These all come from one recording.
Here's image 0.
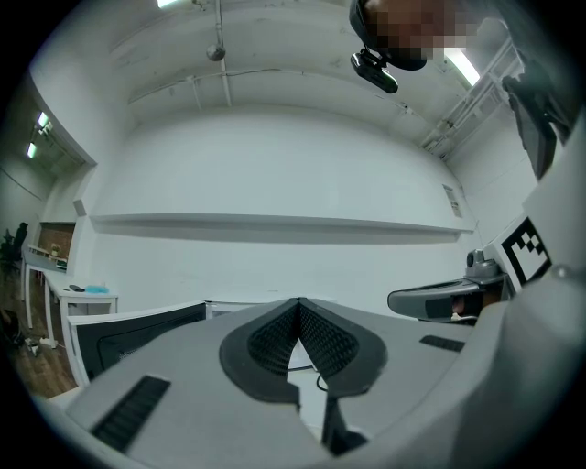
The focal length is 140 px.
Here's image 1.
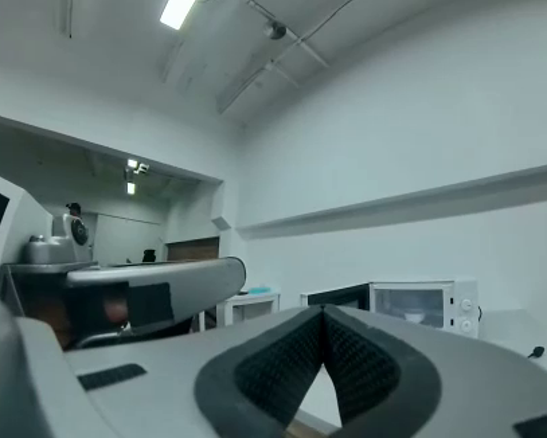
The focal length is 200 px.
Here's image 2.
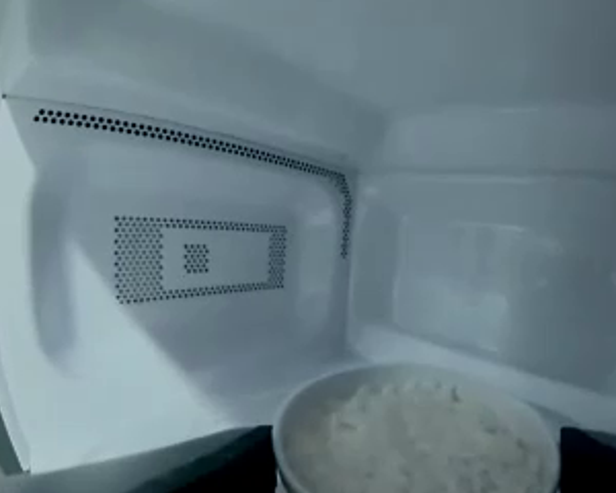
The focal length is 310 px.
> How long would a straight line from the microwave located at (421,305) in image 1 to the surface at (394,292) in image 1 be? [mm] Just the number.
110
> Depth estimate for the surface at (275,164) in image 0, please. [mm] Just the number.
961
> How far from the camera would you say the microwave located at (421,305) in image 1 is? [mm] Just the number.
561
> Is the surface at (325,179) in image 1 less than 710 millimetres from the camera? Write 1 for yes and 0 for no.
0
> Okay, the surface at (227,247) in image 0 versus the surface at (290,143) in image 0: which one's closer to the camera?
surface at (227,247) in image 0
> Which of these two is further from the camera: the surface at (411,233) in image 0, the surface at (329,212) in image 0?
surface at (411,233) in image 0
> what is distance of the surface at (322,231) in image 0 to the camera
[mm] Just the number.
1012
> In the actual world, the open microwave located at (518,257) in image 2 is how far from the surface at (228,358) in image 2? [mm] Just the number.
233
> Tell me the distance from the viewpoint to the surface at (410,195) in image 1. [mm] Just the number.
981
